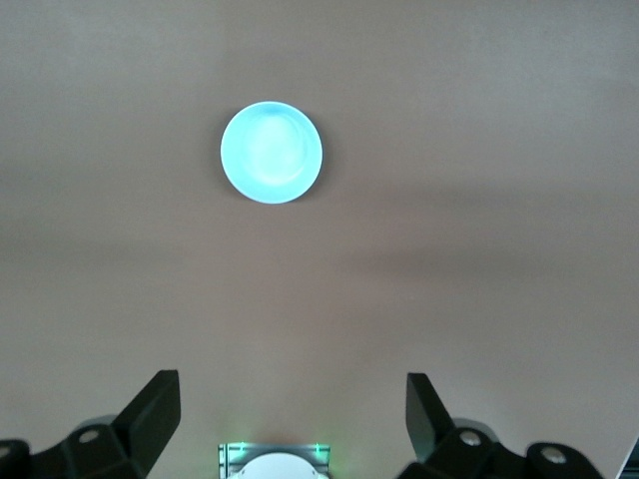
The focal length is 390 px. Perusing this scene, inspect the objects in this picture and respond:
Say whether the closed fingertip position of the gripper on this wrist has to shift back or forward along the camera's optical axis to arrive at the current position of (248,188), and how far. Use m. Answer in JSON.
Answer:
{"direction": "forward", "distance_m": 0.320}

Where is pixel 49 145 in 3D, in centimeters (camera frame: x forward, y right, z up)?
(48.3, -34.4, 12.1)

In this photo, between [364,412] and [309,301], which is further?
[364,412]

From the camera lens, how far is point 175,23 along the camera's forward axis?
444mm

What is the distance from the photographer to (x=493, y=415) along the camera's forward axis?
67.6 centimetres

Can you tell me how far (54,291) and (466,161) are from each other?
0.609m

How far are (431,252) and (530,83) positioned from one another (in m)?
0.253

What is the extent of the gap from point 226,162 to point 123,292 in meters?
0.261

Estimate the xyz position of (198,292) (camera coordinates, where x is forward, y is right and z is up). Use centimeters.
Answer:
(56.5, -18.1, -7.6)

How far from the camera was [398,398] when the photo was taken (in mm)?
652

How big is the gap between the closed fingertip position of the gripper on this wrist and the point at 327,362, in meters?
0.476

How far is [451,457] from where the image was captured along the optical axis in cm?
9.7

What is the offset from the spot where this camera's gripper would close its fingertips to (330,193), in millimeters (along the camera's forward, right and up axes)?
(360, 23, 125)

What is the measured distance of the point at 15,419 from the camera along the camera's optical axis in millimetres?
629

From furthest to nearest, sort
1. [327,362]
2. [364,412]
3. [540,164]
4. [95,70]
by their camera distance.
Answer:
[364,412]
[327,362]
[540,164]
[95,70]

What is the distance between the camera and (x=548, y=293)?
0.595 meters

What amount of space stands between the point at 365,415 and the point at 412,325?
0.623 ft

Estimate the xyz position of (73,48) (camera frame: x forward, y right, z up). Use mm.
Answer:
(448, -291, 226)

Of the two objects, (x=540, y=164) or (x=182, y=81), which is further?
(x=540, y=164)

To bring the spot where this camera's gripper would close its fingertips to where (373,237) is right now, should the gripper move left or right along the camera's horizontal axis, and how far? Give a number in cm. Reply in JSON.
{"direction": "right", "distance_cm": 8.4}

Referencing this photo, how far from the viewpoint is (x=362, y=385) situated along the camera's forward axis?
639 millimetres

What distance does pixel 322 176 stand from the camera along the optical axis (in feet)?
1.689

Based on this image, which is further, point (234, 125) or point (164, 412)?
point (234, 125)

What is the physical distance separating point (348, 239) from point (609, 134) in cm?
37.7

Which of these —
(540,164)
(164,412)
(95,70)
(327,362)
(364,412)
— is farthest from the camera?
(364,412)

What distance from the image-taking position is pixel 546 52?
47.5 cm

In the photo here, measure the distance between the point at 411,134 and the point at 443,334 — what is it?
12.51 inches
